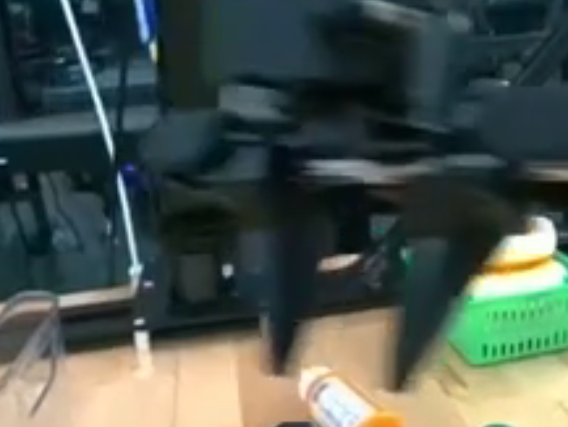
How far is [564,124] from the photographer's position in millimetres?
262

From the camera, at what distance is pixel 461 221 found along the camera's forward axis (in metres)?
0.29

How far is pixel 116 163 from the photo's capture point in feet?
3.64

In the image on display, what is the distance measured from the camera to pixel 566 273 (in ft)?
2.02

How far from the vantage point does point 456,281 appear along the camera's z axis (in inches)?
11.74

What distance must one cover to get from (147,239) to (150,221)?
0.172 ft

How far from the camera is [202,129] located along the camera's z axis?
1.140ft

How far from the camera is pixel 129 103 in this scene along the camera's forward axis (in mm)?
1192

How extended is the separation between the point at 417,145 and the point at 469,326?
32.8 cm

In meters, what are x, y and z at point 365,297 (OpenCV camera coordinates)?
(0.074, 0.076, 0.759)

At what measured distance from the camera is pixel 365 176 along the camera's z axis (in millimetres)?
323

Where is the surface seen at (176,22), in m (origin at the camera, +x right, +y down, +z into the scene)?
(-0.072, -0.131, 0.621)

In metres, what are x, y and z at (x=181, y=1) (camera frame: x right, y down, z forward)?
(-0.068, -0.144, 0.615)

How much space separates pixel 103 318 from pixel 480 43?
0.52m

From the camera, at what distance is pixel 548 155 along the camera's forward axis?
0.26 metres

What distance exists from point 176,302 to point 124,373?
89 millimetres

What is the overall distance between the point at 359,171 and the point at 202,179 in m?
0.07
